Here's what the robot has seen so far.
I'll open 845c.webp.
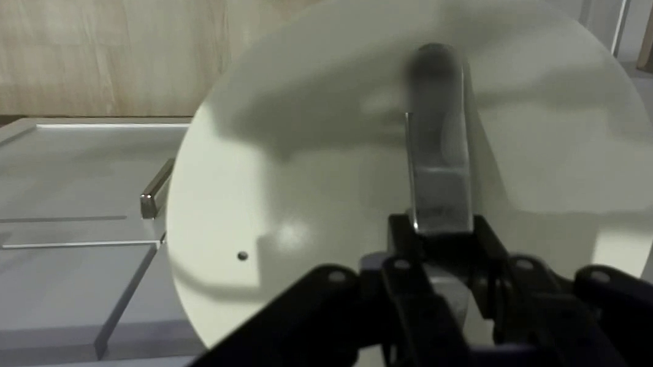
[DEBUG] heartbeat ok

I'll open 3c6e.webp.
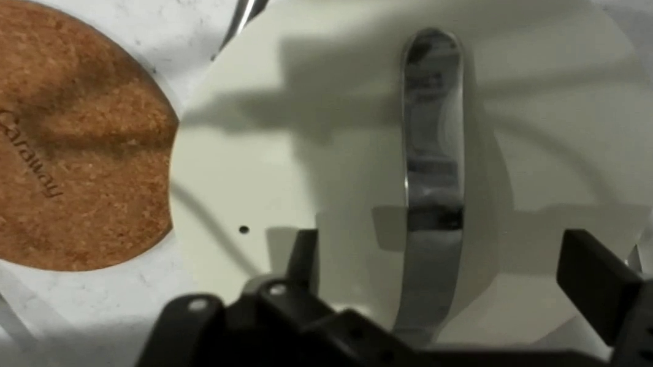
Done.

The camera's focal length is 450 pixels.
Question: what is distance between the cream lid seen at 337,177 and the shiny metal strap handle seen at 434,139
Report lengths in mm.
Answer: 43mm.

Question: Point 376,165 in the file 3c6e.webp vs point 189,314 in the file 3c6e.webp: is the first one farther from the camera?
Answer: Yes.

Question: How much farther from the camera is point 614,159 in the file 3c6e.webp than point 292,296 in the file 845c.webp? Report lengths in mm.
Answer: 62mm.

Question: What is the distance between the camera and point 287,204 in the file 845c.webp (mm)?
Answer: 173mm.

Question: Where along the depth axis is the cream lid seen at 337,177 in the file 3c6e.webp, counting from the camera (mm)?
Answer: 174mm.

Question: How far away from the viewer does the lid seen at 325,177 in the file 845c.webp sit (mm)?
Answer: 171mm.

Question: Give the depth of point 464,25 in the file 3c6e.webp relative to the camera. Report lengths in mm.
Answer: 152mm.

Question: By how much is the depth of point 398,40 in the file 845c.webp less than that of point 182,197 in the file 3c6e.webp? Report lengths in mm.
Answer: 27mm.

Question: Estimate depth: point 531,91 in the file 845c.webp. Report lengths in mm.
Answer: 163mm.

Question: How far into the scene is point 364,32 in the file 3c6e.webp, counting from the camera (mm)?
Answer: 154mm.

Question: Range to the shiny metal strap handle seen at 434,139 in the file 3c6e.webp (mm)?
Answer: 148mm.

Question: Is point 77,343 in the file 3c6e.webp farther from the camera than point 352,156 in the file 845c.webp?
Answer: Yes.

